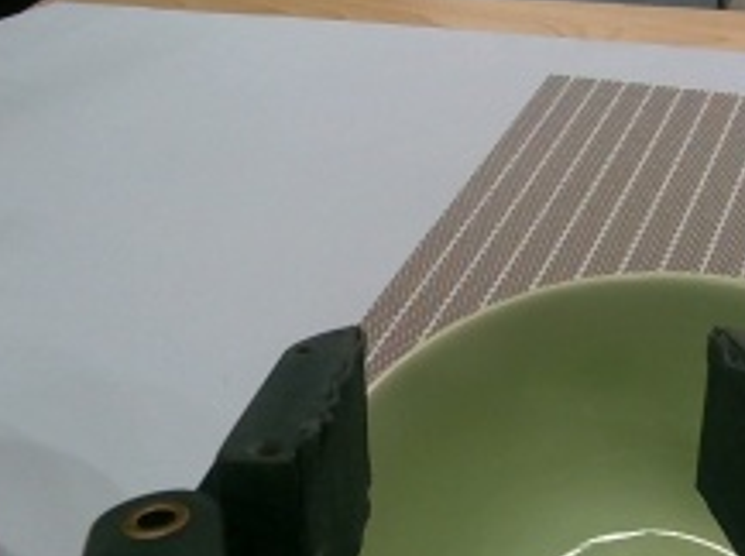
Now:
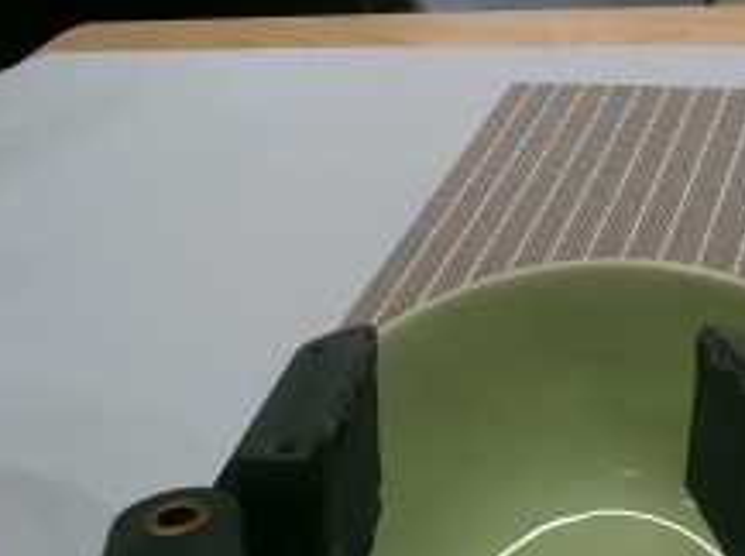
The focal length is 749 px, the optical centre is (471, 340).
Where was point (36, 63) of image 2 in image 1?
[42, 12]
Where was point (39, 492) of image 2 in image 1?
[43, 465]
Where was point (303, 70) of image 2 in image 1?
[330, 43]
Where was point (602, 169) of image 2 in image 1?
[642, 171]
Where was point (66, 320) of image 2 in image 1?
[75, 285]
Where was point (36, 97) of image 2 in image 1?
[44, 48]
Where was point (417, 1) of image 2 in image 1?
out of view
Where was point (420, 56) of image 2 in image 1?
[452, 39]
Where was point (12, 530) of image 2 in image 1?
[13, 503]
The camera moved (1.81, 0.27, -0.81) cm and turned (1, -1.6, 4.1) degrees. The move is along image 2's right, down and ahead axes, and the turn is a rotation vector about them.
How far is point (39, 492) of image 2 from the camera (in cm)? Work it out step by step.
Match in image 1: (43, 465)
Lens distortion: small
Without the rotation = (43, 465) rotated by (-1, 1.6, -4.1) degrees = (79, 506)
Parallax in x = 79 - 39 = 40 px
Pixels from centre = 79 - 471 = -392 px
Depth = (focal length × move right - pixels from centre × move ahead) / parallax = (749 × 1.81 - (-392) × (-0.81)) / 40 = (1355.69 - 317.52) / 40 = 1038.17 / 40 = 26.0 cm
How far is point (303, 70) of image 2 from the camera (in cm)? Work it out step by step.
Match in image 1: (330, 43)
Lens distortion: small
Without the rotation = (330, 43) rotated by (-1, 1.6, -4.1) degrees = (332, 69)
Parallax in x = 332 - 303 = 29 px
Pixels from centre = 332 - 471 = -139 px
Depth = (focal length × move right - pixels from centre × move ahead) / parallax = (749 × 1.81 - (-139) × (-0.81)) / 29 = (1355.69 - 112.59) / 29 = 1243.1 / 29 = 42.9 cm
